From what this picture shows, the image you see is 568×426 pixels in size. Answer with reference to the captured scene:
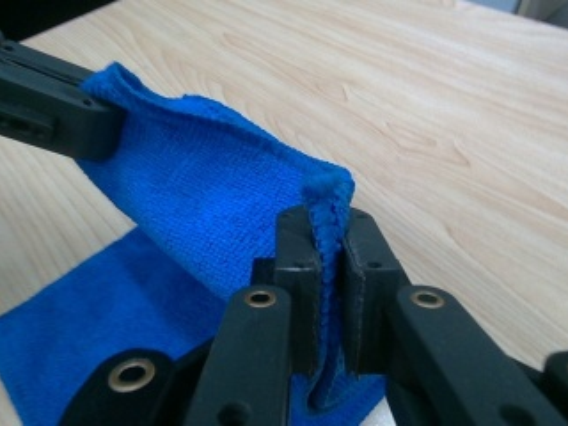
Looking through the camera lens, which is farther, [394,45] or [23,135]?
[394,45]

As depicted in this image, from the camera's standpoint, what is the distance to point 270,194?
0.107 metres

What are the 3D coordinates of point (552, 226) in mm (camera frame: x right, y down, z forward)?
(143, 7, 202)

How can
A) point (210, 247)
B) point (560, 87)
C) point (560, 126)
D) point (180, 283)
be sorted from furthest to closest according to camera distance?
point (560, 87) → point (560, 126) → point (180, 283) → point (210, 247)

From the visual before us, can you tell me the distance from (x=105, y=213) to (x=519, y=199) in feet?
0.801

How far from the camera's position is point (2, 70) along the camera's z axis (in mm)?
114

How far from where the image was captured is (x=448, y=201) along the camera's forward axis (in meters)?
0.219

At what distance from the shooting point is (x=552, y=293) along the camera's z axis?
180 millimetres

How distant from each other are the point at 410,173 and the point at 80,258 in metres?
0.200

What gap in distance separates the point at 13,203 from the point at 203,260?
216 mm

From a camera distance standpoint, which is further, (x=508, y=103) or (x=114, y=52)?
(x=114, y=52)

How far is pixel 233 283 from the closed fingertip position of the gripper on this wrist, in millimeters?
29

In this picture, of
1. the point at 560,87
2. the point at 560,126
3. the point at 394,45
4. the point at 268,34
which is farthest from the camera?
the point at 268,34

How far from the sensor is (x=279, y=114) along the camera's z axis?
0.923 feet

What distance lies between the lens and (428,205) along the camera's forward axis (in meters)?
0.219

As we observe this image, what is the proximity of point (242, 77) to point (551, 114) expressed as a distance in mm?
227

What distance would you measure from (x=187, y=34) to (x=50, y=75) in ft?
0.956

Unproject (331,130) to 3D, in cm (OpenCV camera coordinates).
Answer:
(3.2, -5.7, 26.5)

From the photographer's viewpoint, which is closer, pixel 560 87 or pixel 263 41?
pixel 560 87

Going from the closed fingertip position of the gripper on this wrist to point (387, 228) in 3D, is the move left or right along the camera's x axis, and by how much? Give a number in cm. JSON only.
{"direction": "right", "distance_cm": 4.7}

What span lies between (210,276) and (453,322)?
6.1 cm

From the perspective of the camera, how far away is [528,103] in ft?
0.865

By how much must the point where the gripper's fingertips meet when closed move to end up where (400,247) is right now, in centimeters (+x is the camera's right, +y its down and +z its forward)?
(5.1, 1.2, 9.1)

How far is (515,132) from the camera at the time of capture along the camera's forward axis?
0.247 meters

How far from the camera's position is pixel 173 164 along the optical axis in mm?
117

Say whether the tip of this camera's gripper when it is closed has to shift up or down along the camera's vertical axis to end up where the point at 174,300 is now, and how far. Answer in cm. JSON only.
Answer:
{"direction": "down", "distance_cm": 3.7}

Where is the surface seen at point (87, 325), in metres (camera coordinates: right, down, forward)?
(-0.093, 0.053, 0.183)
